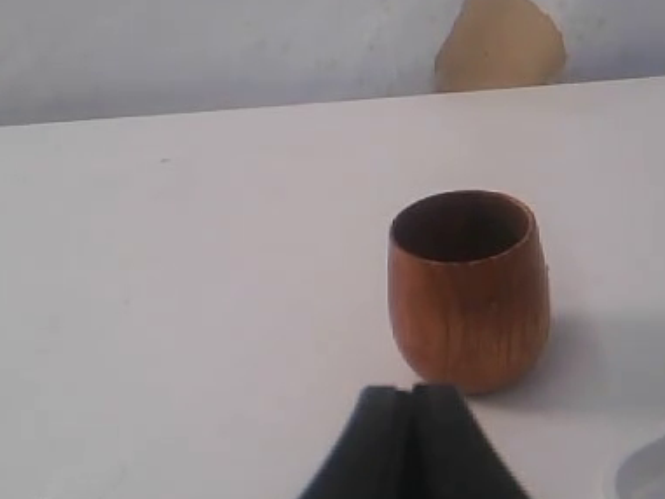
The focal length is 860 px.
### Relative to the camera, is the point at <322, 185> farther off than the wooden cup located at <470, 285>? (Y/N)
Y

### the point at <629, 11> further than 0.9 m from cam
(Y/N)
N

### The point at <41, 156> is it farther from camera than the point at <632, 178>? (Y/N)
Y

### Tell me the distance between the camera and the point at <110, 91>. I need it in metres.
I'd estimate 0.844 m.

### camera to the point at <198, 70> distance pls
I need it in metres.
0.817 m.

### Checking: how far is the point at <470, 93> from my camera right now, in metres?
The camera is 0.756 m from the point at <470, 93>.

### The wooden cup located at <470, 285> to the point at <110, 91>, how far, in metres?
Close to 0.581 m.

